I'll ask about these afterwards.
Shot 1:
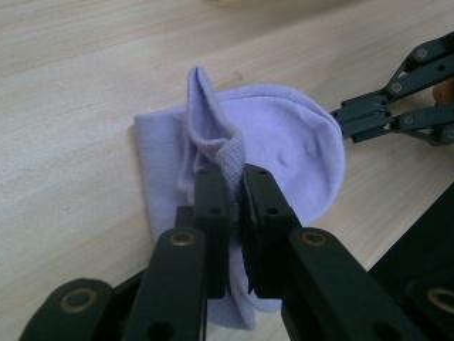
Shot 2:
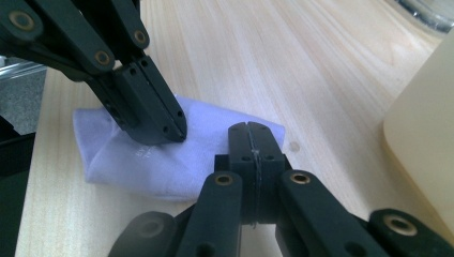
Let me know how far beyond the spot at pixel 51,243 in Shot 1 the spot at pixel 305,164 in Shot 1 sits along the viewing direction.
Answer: roughly 5.5 centimeters
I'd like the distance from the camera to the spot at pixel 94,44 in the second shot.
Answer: roughly 8.0 centimeters
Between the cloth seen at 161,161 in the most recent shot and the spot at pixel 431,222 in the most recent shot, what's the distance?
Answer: roughly 12.7 centimeters
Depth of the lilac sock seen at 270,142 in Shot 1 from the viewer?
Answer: roughly 17.6 centimeters
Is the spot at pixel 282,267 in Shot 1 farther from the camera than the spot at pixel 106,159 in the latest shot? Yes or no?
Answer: no
